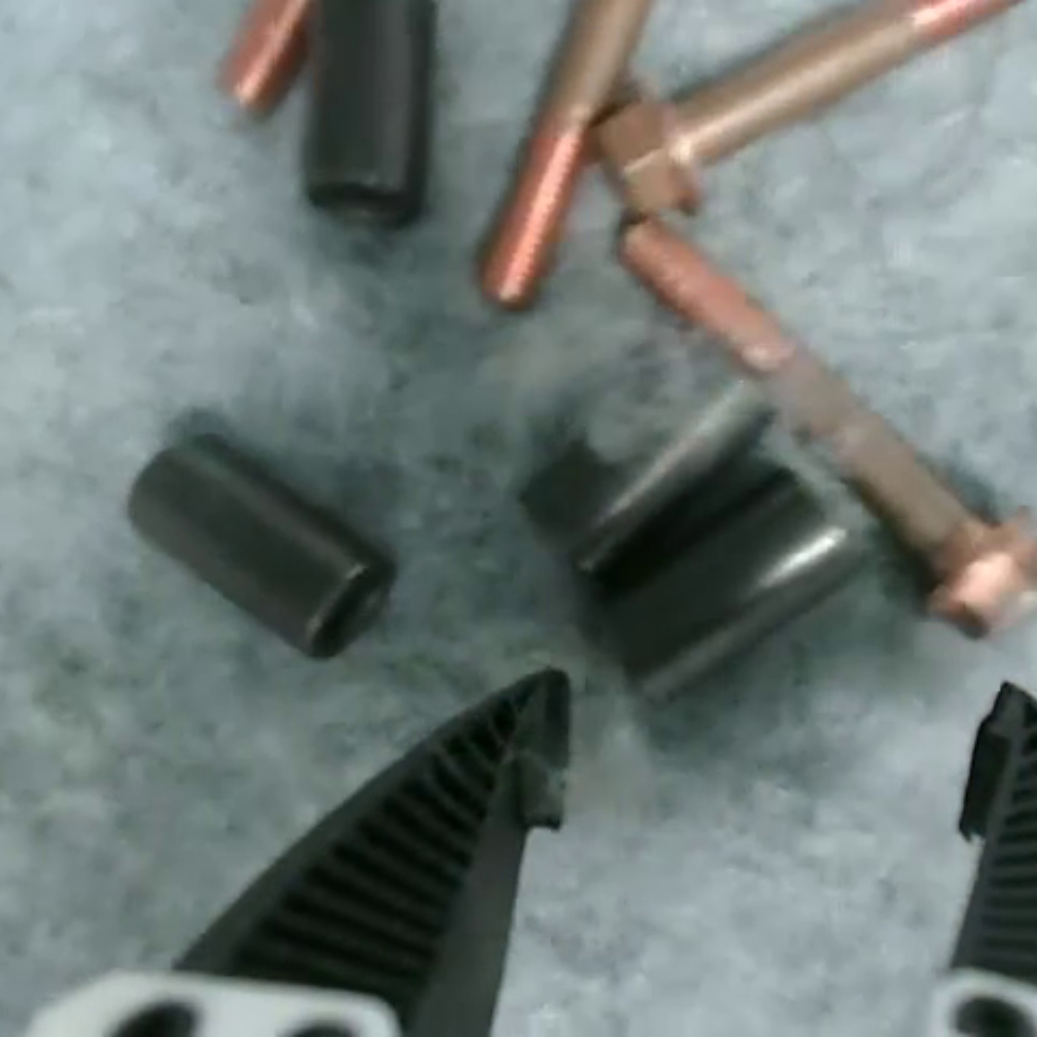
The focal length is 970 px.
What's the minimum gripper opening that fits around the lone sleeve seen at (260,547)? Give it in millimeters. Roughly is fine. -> 18
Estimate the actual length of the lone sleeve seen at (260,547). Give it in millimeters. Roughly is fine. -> 37
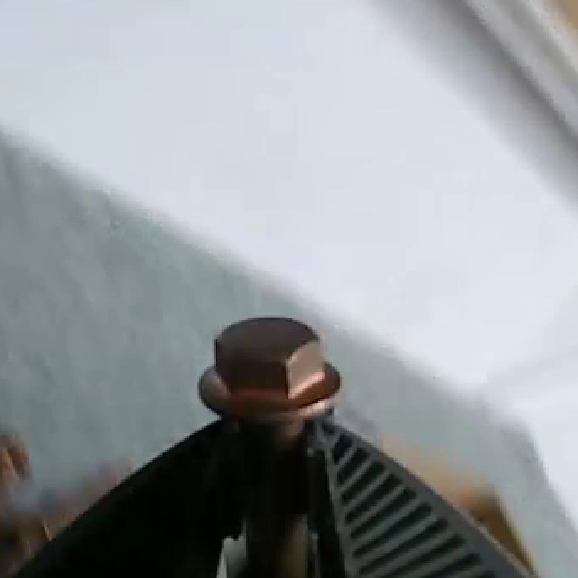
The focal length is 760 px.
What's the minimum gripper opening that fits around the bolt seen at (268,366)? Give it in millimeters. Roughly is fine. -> 21
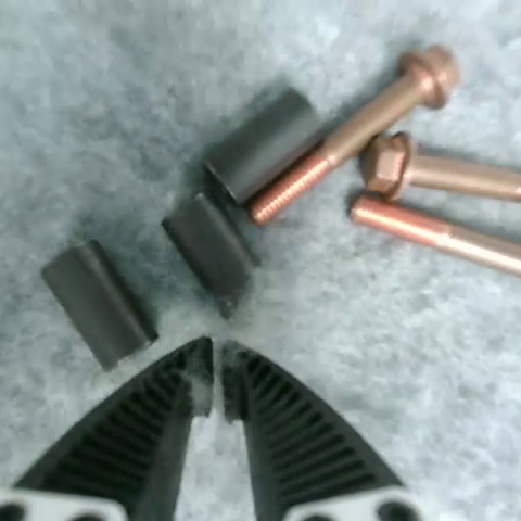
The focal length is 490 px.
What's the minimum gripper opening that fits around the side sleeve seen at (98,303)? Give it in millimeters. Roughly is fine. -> 19
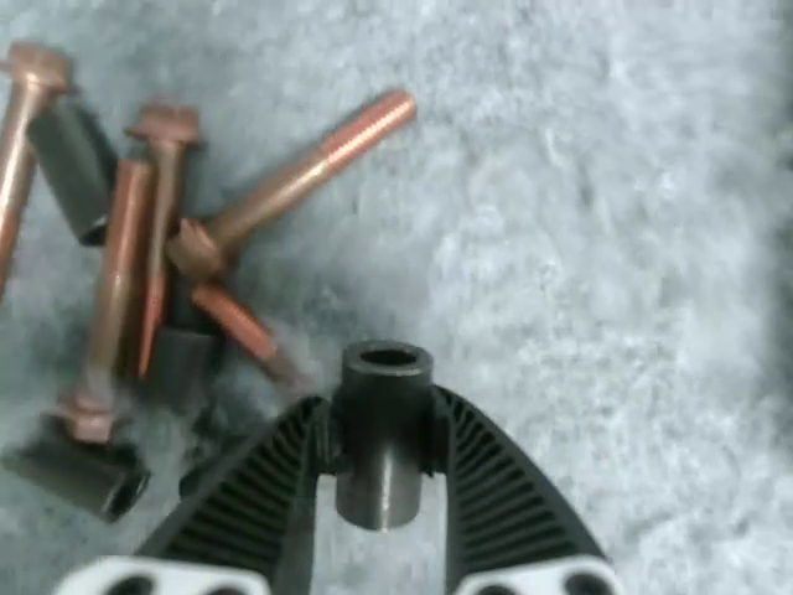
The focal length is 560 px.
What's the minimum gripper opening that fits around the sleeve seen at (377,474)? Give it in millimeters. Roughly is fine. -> 20
